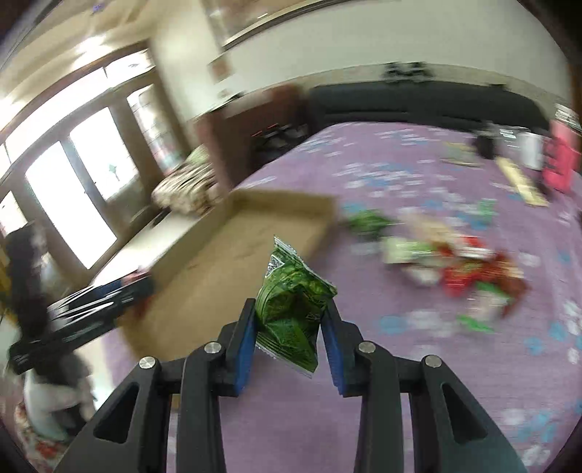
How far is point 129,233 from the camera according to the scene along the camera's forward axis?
2.459 meters

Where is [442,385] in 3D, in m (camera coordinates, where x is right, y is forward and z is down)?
(0.049, 0.049, 0.045)

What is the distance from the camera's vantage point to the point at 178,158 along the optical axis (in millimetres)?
2853

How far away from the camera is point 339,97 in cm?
128.9

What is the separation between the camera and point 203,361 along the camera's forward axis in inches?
2.56

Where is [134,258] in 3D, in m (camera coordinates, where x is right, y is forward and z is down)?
(-1.755, 2.069, 0.132)

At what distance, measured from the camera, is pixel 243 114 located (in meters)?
1.255

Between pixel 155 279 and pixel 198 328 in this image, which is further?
pixel 155 279

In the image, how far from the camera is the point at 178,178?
2177 millimetres

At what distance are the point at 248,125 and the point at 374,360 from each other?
153.3 centimetres

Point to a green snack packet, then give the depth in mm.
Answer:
(291,309), 102 mm

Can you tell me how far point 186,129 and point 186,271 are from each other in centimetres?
337.9

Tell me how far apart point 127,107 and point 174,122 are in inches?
31.63

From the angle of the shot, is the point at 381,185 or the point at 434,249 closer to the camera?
the point at 434,249

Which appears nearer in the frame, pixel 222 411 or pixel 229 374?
pixel 229 374

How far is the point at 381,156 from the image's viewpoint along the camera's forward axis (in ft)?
1.381

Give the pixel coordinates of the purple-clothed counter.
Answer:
[485, 367]

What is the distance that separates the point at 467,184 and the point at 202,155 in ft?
8.434

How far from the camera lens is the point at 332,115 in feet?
4.551
